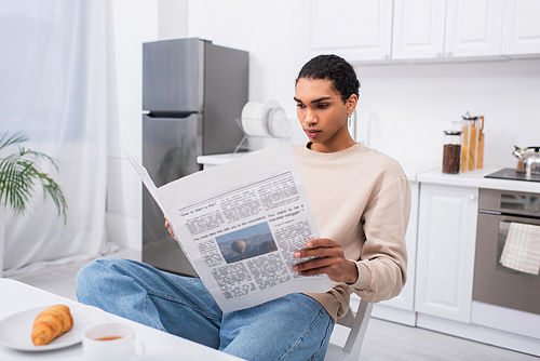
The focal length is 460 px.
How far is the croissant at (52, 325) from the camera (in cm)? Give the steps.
Edge pixels: (31, 337), (71, 313)
Actual span ≈ 7.1 cm
Apparent span = sqrt((71 - 31)^2 + (337 - 313)^2) = 47 px
Distance = focal length * actual span / apparent span = 460 * 7.1 / 47 = 69.5 cm
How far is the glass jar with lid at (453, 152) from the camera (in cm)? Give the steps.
Edge pixels: (452, 130), (450, 173)
Actual span ≈ 21.3 cm
Apparent span = sqrt((452 - 450)^2 + (173 - 130)^2) = 43 px
Distance = focal length * actual span / apparent span = 460 * 21.3 / 43 = 227.9 cm
